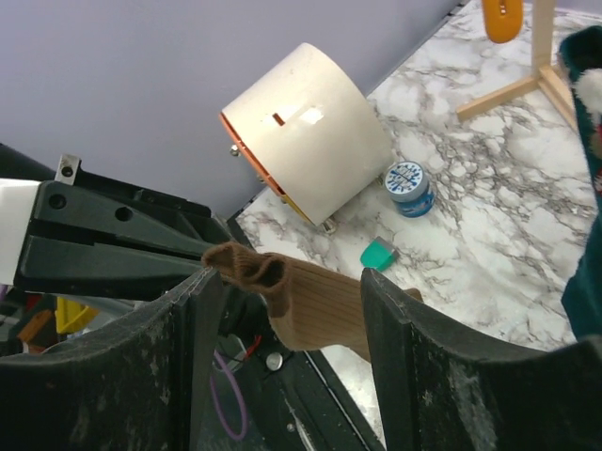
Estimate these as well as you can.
Rotating the image by a half turn, which half holds the orange clip, right or left? Left
To approach the orange clip from its side facing toward the gripper, should you come in from the right or left, in the camera's view? Left
After flipping this image so top swaps with bottom, is the dark teal sock at pixel (x=579, y=55) on the left or right? Right
In a pixel editor, which arrow, left or right, would you hold to drag a marker placed on the brown sock at pixel (x=314, y=303) over to the dark teal sock at pixel (x=579, y=55)? Right
In a top-to-bottom list of what's in the photo, would the brown sock at pixel (x=314, y=303) be placed ahead of the orange clip? No
